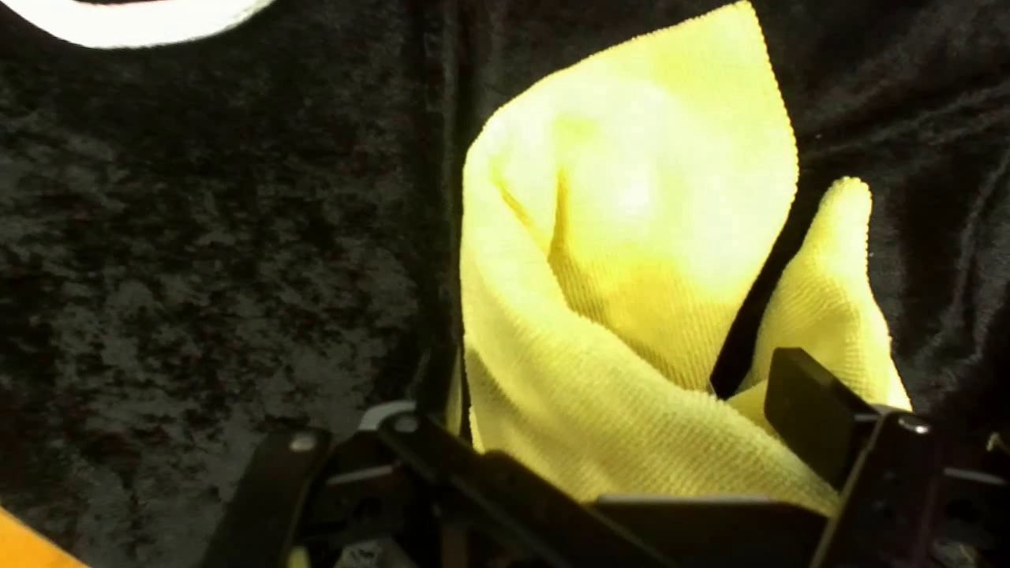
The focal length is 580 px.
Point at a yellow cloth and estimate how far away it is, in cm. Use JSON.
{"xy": [631, 237], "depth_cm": 19.1}
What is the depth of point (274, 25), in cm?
20.5
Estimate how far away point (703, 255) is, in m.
0.19
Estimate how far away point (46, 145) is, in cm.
22.1
